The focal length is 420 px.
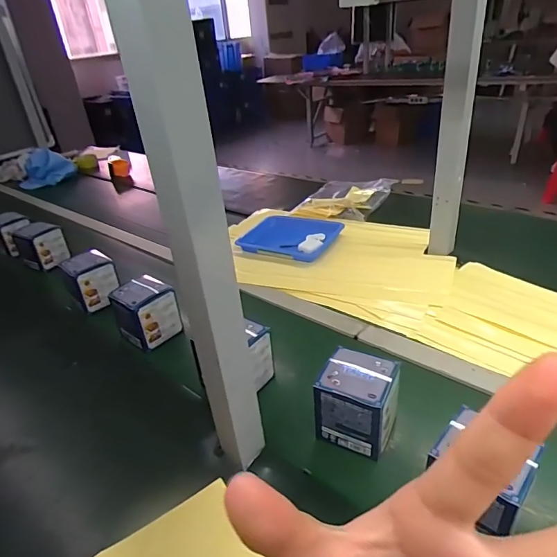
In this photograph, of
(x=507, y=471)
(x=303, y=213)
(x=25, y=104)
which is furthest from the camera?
(x=25, y=104)

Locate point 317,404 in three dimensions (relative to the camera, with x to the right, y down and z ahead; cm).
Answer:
(4.6, 14.9, 49.6)

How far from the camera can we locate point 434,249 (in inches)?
34.44

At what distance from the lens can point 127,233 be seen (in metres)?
2.16

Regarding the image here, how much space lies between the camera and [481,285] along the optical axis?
0.77 m

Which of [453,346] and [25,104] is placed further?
[25,104]

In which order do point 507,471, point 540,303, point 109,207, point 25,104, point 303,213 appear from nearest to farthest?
point 507,471 → point 540,303 → point 303,213 → point 25,104 → point 109,207

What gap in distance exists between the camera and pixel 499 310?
2.345ft

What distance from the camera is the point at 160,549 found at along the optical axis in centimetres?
45.5

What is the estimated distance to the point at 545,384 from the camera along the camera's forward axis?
0.310 feet

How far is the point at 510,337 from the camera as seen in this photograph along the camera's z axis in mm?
664

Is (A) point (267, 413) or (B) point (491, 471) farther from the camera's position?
(A) point (267, 413)

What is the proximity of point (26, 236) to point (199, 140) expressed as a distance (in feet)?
3.27

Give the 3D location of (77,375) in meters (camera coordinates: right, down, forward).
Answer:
(-0.393, 0.189, 0.821)

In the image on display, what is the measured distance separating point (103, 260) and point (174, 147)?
60.6 centimetres

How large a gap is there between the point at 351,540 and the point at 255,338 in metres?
0.45

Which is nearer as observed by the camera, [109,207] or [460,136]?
[460,136]

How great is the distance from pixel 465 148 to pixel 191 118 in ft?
2.06

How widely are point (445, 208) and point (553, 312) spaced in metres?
0.27

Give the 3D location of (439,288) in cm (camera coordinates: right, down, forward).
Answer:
(30.1, 1.9, 78.5)

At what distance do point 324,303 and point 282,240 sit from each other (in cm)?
28.9

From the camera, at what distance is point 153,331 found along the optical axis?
0.72 metres

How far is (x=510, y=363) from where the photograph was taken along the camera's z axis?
0.62 m
